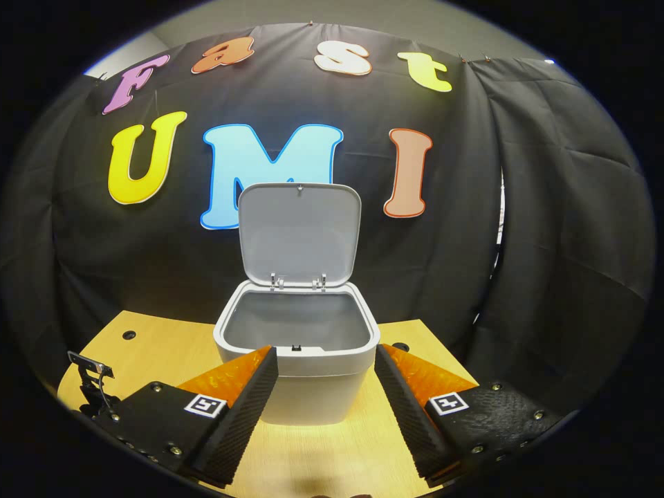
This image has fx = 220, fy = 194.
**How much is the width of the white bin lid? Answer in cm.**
about 18.6 cm

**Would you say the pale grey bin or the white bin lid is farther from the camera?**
the pale grey bin

